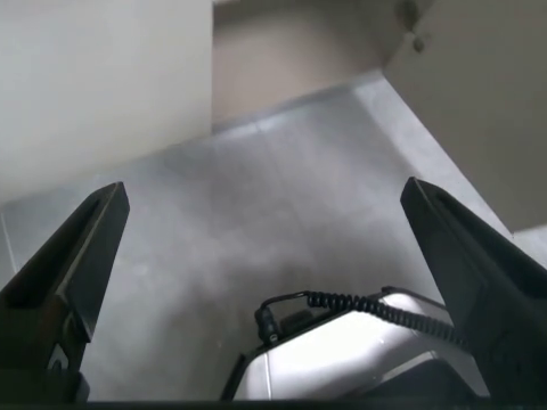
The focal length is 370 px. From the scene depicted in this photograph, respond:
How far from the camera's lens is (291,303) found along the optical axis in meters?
0.528

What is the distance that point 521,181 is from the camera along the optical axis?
2.098 ft

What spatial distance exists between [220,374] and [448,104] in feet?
2.096

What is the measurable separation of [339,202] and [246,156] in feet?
0.721

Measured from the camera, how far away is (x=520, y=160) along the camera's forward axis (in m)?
0.626

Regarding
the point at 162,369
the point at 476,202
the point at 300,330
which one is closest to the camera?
the point at 300,330

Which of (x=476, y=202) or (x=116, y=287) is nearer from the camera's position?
(x=116, y=287)

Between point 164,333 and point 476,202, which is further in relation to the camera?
point 476,202

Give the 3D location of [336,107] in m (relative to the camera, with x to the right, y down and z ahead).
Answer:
(0.140, -0.219, 0.857)

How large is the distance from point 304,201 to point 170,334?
1.240ft

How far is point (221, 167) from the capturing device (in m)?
0.768

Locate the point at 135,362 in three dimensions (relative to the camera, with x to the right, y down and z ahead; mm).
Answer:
(-250, 285, 647)

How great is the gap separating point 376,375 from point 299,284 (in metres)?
0.269

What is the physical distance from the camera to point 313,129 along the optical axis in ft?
2.735

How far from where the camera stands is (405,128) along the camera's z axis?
887 mm

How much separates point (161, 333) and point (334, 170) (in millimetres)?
489

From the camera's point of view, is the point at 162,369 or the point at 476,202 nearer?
the point at 162,369

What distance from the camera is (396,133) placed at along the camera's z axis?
2.893 ft

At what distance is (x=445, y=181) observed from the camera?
34.26 inches

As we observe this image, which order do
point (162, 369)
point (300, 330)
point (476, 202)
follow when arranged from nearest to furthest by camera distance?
1. point (300, 330)
2. point (162, 369)
3. point (476, 202)

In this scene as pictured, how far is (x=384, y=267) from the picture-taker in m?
0.791

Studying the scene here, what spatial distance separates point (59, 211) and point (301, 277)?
47.5 cm

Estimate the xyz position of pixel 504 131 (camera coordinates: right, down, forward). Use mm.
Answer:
(367, -117, 628)
